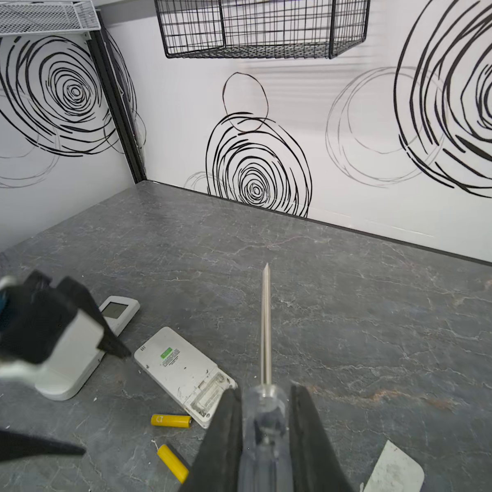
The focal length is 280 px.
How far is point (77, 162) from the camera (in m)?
0.75
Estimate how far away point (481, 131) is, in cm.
42.0
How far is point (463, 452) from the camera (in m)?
0.27
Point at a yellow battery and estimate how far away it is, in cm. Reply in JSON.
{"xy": [164, 421], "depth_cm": 29.7}
